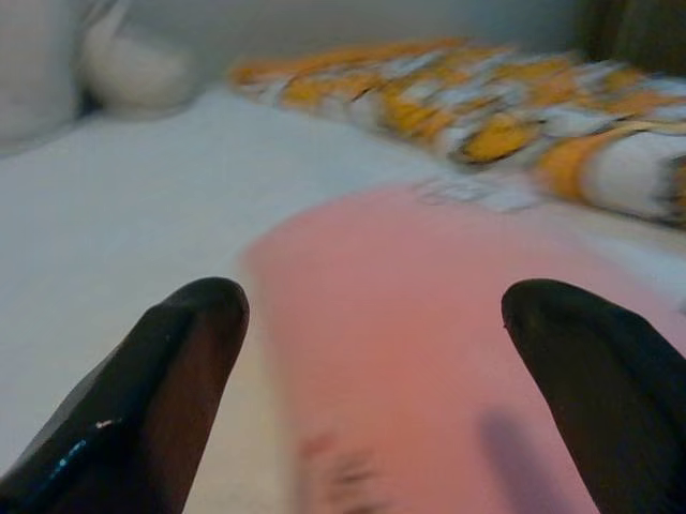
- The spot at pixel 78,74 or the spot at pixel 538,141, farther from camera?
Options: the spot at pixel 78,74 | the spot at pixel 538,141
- the spot at pixel 78,74
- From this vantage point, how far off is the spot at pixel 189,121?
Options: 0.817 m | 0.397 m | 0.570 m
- 0.817 m
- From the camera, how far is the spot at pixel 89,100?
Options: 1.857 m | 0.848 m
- 0.848 m
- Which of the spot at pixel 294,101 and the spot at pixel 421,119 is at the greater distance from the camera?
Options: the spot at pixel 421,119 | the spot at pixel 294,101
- the spot at pixel 294,101
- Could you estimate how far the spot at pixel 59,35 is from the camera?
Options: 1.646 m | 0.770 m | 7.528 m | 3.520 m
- 0.770 m
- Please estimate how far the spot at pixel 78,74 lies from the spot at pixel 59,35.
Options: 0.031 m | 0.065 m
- 0.065 m
